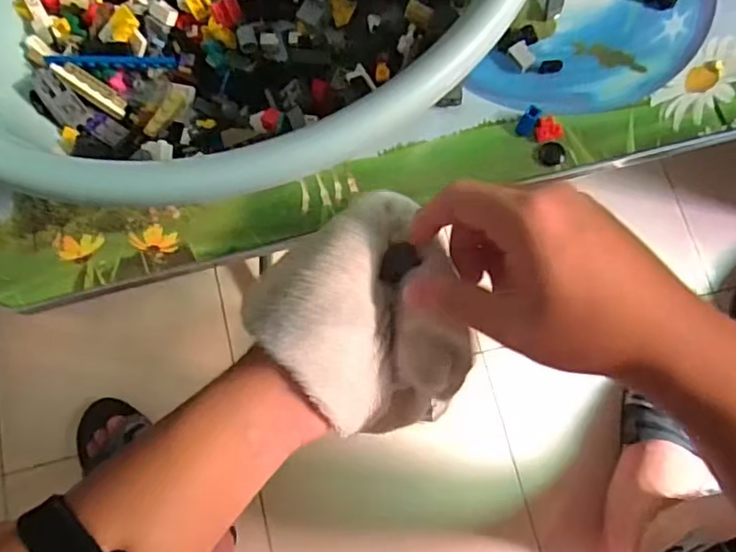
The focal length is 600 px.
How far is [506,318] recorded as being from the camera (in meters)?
0.28

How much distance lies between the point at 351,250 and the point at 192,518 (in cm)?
14.9

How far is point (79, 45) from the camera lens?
0.38m

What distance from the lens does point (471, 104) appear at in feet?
1.24

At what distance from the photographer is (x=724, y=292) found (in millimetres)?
851

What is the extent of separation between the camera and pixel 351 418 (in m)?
0.32

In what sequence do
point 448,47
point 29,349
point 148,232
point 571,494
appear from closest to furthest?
point 448,47, point 148,232, point 571,494, point 29,349

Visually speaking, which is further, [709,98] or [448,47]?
[709,98]

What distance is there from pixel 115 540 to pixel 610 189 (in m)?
0.82

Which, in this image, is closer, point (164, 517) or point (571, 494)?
point (164, 517)

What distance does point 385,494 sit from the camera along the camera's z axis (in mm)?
809

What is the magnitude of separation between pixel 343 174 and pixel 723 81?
24.7 cm

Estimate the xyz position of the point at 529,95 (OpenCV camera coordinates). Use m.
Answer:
(0.101, -0.113, 0.377)

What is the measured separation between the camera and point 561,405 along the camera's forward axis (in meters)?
0.78

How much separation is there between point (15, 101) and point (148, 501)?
249 mm

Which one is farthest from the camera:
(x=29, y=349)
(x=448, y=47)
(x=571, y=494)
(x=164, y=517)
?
(x=29, y=349)

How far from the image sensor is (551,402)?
783mm

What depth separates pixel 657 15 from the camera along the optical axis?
1.289ft

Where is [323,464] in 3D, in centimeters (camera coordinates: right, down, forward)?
(-5.9, 25.1, 80.0)

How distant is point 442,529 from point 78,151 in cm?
67.2

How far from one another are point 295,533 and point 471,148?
606 mm

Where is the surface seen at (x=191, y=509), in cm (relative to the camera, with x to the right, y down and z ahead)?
(-8.3, 10.9, 28.2)

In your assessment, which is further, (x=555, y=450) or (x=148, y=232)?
(x=555, y=450)
